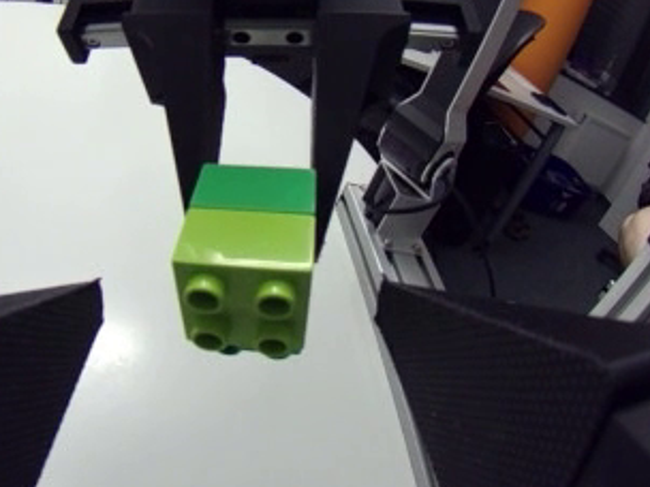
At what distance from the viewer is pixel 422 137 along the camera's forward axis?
0.467 meters

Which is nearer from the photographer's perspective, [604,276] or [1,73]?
[1,73]

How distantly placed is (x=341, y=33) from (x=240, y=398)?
0.973ft

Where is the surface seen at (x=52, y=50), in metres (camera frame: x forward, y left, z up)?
(0.637, 0.428, 0.300)

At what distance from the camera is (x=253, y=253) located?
10.7 centimetres

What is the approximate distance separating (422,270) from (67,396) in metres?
0.452

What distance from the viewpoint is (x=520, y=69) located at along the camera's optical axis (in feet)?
6.505

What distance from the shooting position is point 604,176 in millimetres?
3355

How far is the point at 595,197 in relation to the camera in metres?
3.335

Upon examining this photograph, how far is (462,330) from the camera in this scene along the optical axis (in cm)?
8.4

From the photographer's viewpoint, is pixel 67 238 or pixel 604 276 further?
pixel 604 276

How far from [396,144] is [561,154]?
121.21 inches

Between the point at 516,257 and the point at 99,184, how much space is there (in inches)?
85.97

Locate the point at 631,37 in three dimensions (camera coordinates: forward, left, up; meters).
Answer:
(2.869, -2.384, 1.372)

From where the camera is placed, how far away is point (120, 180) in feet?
1.592

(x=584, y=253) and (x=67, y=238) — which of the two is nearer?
(x=67, y=238)

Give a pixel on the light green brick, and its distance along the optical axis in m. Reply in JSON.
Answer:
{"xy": [242, 276], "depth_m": 0.104}

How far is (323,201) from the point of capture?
14.2 centimetres
